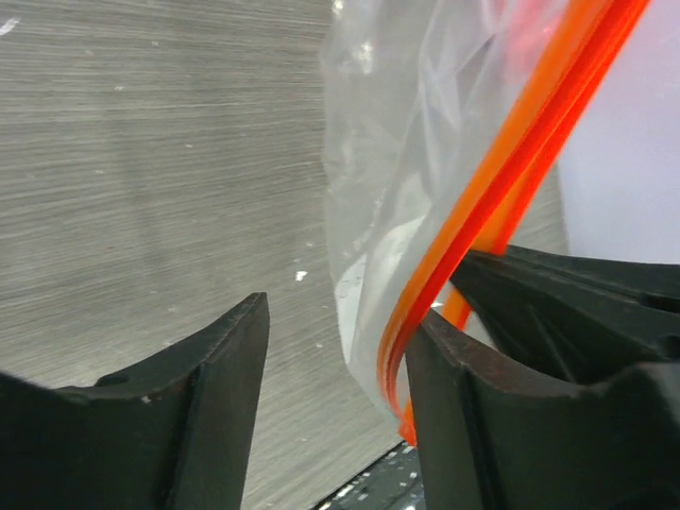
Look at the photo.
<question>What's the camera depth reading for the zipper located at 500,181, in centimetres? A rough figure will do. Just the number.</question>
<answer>11</answer>
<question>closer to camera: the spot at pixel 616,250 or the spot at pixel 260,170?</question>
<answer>spot at pixel 260,170</answer>
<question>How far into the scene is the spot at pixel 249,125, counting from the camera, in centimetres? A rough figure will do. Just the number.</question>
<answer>32</answer>
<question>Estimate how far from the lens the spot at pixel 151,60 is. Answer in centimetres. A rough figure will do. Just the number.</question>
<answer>28</answer>
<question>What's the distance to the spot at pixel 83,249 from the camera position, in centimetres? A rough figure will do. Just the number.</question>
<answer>25</answer>
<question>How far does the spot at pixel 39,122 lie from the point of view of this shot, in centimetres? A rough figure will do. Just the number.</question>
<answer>24</answer>
